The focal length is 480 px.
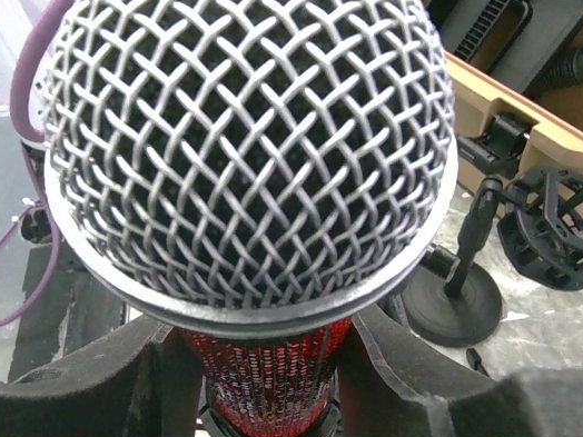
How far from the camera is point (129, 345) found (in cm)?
9.0

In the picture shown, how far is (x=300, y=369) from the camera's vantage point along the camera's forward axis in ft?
0.332

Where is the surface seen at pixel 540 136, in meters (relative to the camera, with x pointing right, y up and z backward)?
(0.230, 0.076, -0.446)

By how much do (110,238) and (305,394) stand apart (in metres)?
0.070

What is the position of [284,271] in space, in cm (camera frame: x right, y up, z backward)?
(-0.1, -0.7, -6.4)

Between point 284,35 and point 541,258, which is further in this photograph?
point 541,258

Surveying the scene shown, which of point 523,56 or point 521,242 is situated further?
point 523,56

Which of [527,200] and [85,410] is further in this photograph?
[527,200]

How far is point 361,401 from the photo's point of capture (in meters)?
0.094

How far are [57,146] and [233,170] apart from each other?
0.090ft

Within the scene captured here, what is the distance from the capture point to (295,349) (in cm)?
9.0

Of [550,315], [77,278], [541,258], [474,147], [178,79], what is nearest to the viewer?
[178,79]

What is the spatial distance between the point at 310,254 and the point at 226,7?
31 millimetres

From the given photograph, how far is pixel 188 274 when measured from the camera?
65 millimetres

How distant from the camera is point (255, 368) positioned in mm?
95

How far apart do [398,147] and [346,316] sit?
0.026 metres

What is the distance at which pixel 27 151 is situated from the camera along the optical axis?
1.791 feet

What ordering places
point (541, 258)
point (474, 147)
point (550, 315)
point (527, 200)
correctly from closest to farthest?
point (541, 258)
point (527, 200)
point (474, 147)
point (550, 315)

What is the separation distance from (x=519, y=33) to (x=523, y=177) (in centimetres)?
32.4

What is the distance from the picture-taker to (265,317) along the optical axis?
0.226 feet

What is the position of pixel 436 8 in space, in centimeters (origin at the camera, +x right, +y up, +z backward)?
(20.6, 29.8, -68.8)

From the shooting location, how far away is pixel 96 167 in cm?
6.2

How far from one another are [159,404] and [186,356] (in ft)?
0.069
